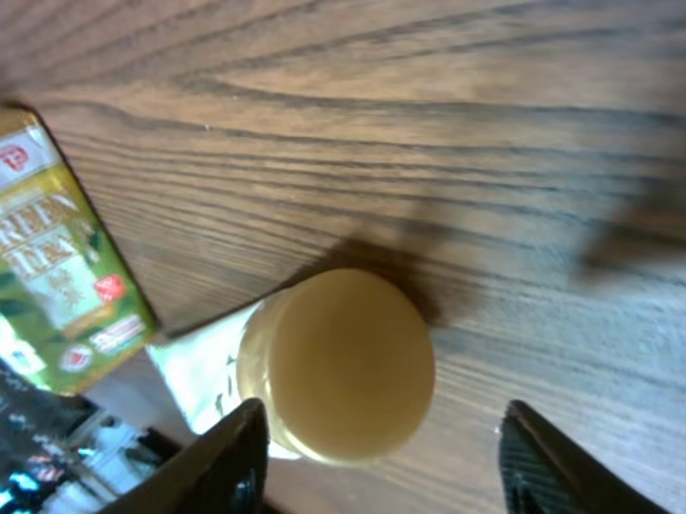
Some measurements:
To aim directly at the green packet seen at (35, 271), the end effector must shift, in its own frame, down.
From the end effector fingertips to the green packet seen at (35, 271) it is 7.7 in.
